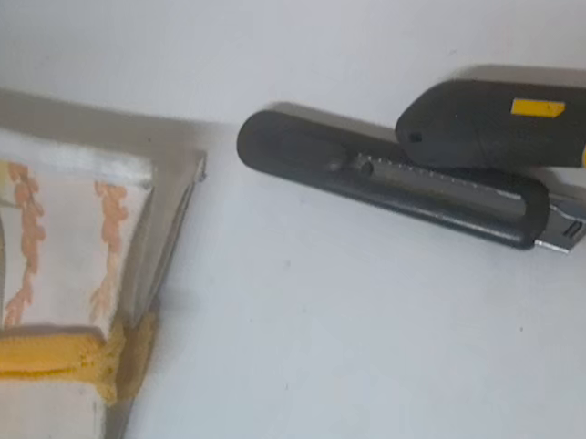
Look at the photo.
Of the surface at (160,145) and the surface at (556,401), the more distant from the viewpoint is the surface at (160,145).
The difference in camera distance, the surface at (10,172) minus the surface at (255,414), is 0.060 m.
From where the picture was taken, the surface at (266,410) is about 0.278 m away.
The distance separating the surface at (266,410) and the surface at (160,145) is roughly 0.132 m.
